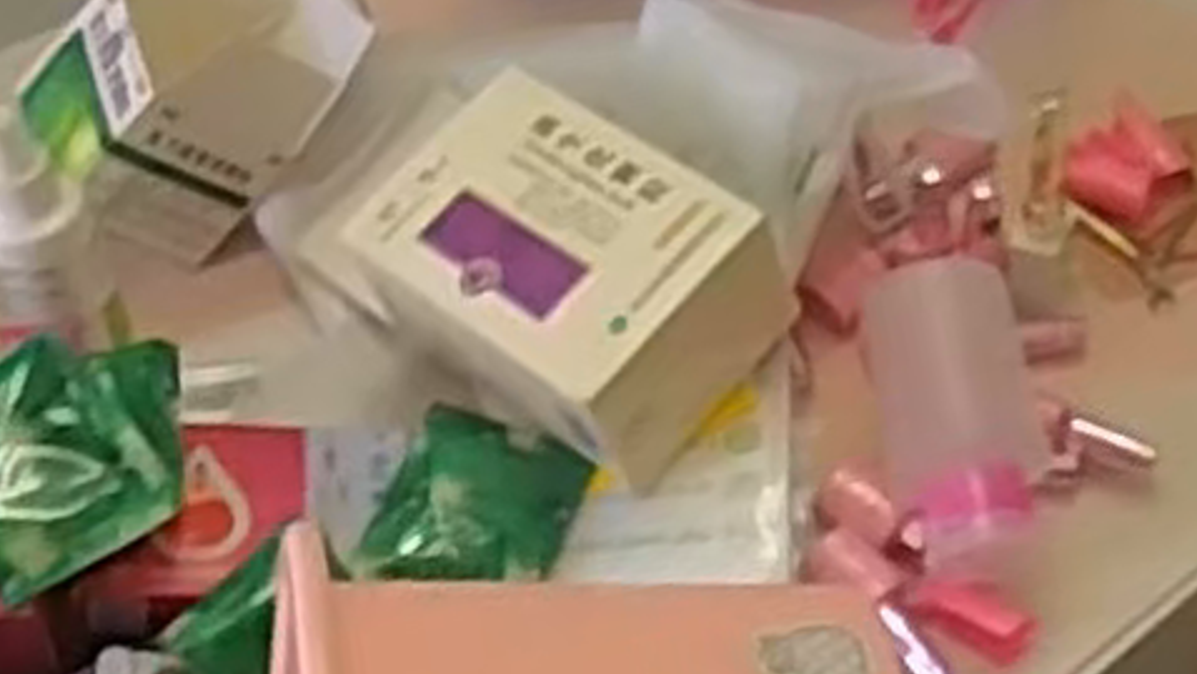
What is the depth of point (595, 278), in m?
0.72
